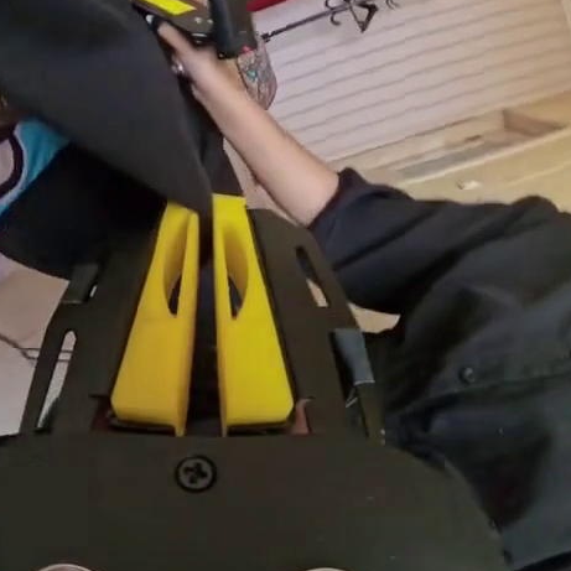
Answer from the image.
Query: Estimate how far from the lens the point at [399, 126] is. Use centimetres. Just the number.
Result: 286.9
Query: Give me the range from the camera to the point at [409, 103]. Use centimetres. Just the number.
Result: 273.3
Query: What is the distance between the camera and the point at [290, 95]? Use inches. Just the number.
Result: 108.4
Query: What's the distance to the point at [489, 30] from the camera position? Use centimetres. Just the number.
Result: 228.5
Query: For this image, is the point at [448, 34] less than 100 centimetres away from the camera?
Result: nope
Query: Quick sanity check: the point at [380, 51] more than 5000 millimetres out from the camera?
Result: nope
